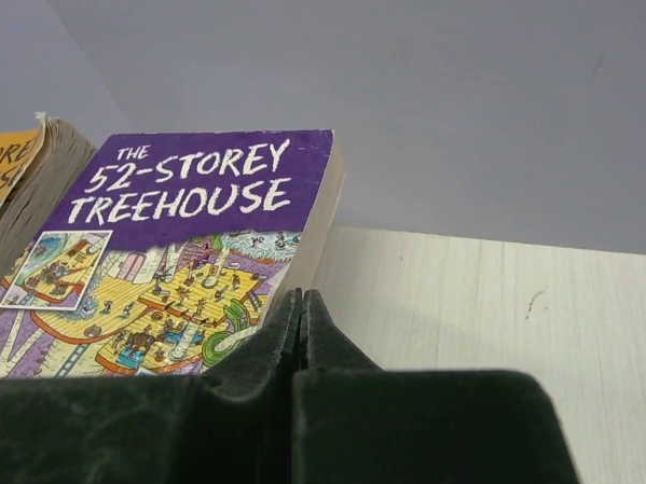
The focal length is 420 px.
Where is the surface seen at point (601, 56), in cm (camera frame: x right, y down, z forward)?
(19.2, -12.8, 28.9)

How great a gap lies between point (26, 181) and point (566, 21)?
0.341m

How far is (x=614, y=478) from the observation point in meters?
0.142

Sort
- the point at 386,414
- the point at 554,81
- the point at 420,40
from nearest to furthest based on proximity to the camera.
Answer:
the point at 386,414, the point at 554,81, the point at 420,40

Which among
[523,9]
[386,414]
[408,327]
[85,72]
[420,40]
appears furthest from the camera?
[85,72]

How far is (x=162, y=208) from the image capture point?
18.4 centimetres

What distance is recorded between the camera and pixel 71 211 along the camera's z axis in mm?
197

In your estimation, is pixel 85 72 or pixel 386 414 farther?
pixel 85 72

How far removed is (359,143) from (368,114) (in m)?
0.048

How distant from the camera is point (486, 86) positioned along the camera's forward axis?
0.352 m

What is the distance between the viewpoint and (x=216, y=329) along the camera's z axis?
144 millimetres

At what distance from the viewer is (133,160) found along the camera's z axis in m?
0.209

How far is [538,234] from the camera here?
1.500 feet

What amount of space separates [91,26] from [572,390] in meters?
0.683

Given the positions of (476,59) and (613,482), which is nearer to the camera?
(613,482)

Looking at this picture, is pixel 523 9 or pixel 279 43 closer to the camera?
pixel 523 9

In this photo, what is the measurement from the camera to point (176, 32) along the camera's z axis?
0.498m

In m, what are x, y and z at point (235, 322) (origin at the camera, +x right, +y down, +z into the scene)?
(-0.030, 0.027, 0.143)

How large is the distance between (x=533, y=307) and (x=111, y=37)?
624 millimetres

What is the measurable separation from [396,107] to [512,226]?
18.8 cm

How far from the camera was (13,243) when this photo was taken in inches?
7.55

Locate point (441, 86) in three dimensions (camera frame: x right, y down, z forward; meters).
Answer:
(0.105, -0.138, 0.374)

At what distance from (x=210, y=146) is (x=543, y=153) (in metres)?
0.306
